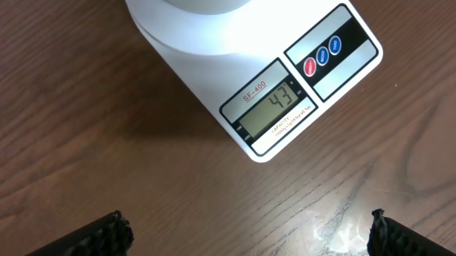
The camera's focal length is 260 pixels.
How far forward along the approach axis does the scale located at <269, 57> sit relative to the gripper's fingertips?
15.1 cm.

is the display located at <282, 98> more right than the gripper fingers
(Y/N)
Y.

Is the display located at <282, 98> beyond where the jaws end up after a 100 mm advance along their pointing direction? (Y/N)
Y.

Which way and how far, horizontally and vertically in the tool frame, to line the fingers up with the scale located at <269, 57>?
Right by 1.5 cm / up by 4.1 cm.

